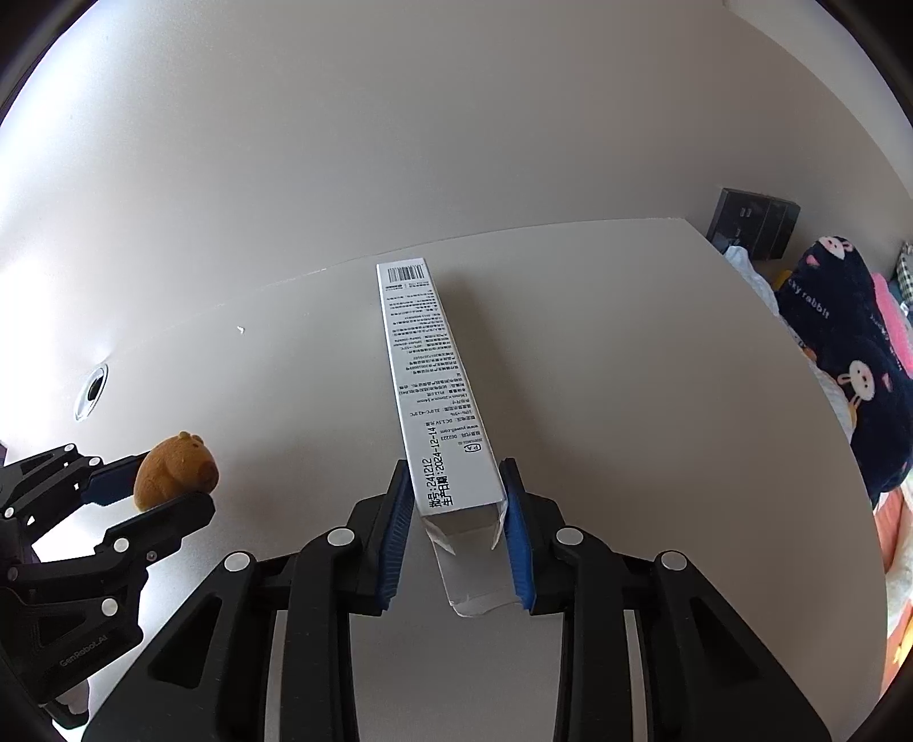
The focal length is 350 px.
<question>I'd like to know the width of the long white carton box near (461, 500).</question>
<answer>about 2.7 centimeters</answer>
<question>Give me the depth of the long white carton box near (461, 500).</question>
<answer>about 10.0 centimeters</answer>
